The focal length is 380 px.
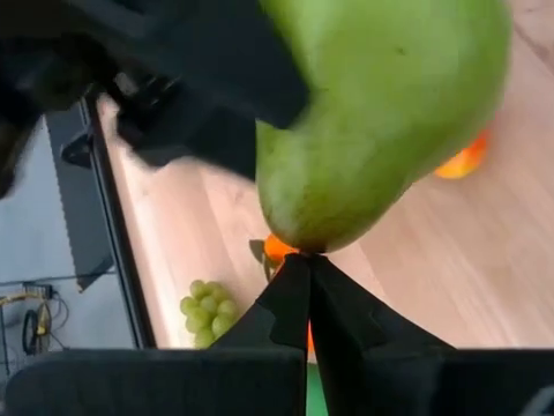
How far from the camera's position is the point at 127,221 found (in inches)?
20.96

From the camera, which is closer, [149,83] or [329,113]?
[329,113]

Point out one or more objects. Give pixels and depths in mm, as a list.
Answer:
- pear (383, 110): 84 mm

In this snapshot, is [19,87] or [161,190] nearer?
[19,87]

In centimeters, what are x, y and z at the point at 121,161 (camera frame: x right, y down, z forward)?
(-23.3, -7.0, 55.9)

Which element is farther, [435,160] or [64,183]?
[64,183]

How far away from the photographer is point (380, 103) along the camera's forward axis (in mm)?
83

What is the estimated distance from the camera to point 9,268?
2.717 m

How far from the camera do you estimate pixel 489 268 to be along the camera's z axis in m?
0.270

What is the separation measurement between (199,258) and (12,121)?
318 millimetres

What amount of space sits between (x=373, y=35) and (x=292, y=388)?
2.80 inches

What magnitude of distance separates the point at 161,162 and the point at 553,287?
0.857 ft

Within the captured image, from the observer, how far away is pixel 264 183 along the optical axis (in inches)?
3.74

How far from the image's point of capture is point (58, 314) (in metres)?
2.273

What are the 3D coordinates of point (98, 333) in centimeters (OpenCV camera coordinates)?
(-96.9, 68.0, 201.0)

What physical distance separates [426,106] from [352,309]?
0.048 metres

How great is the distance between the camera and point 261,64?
0.082 metres

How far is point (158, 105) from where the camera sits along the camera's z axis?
0.554 ft
